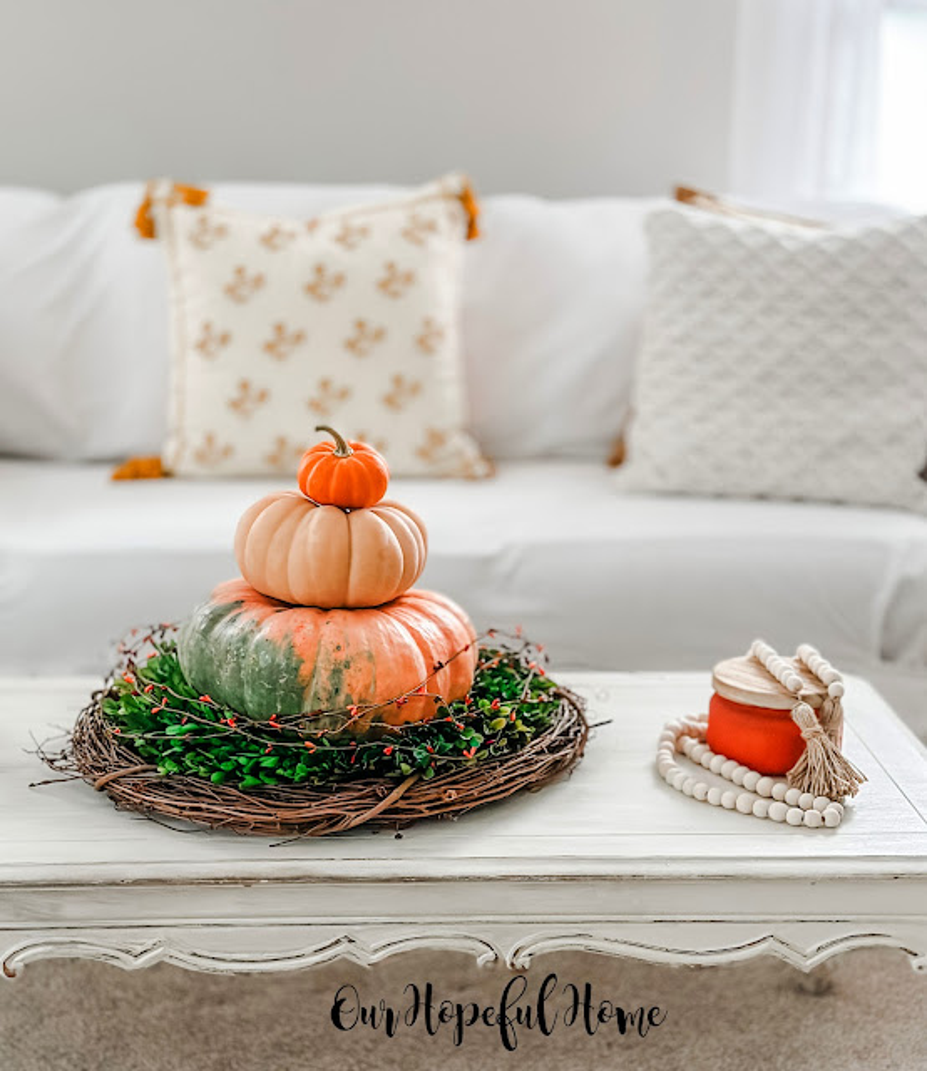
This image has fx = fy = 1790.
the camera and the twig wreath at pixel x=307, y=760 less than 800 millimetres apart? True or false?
False.
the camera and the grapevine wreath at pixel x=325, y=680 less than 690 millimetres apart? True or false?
False.
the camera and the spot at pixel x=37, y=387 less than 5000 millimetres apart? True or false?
True.
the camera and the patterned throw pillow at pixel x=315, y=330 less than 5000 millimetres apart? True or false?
True.
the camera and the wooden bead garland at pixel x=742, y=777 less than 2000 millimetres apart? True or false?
True.
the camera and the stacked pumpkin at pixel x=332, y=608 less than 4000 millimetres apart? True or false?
True.
